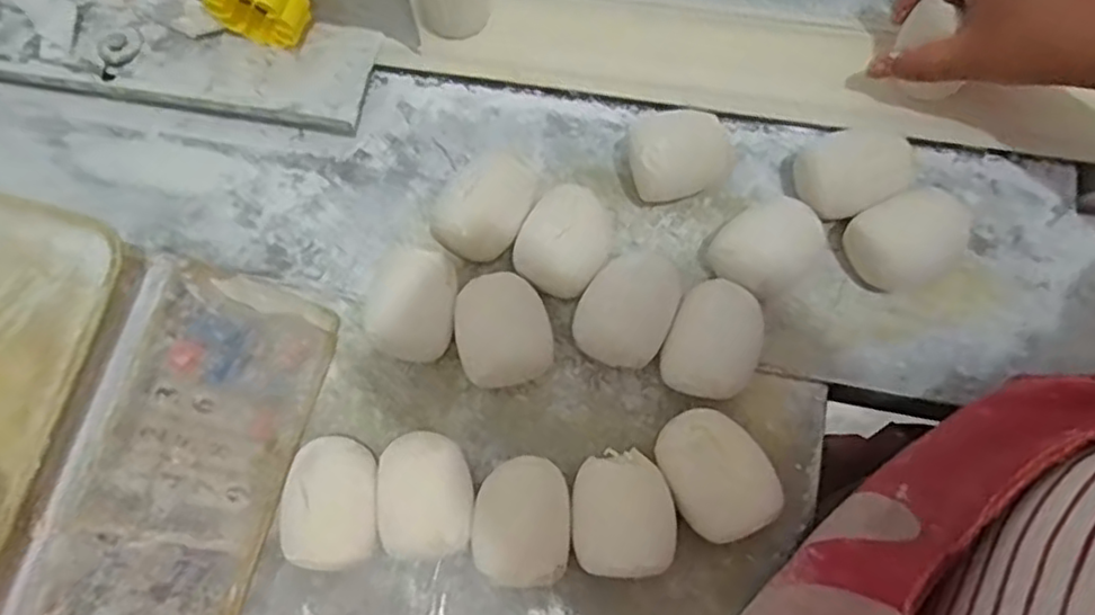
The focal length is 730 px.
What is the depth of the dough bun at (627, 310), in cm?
41.0
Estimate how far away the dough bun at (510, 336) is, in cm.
41.0
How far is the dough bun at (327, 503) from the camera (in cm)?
38.4
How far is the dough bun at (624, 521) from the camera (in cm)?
37.9
